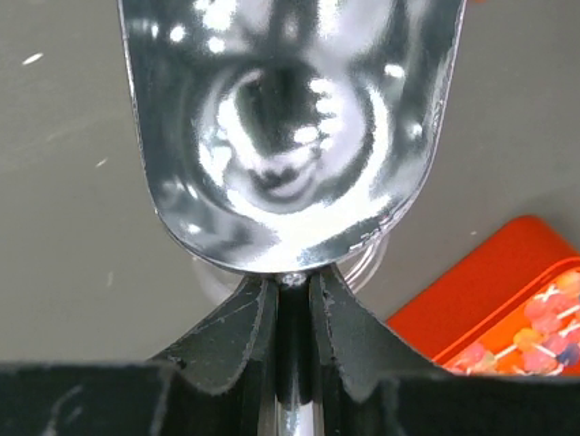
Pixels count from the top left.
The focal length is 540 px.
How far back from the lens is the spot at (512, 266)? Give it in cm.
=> 35.5 cm
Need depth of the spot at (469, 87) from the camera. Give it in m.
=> 0.314 m
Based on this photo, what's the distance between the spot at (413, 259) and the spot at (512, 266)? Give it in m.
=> 0.067 m
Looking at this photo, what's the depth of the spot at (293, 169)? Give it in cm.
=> 11.3 cm
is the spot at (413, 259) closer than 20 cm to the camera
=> no
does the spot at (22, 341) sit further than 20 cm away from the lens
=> yes
